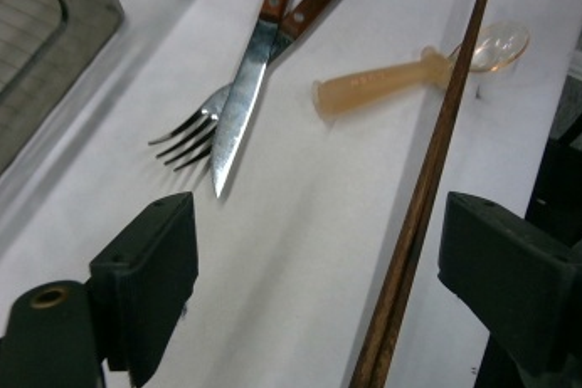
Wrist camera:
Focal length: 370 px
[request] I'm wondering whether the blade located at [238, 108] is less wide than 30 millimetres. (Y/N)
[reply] Y
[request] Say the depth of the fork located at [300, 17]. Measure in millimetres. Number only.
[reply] 207
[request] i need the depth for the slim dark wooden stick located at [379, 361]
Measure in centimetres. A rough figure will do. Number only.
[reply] 16
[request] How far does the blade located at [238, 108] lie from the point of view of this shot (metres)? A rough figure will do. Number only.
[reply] 0.19
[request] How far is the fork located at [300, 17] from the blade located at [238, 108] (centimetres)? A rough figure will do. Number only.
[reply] 7
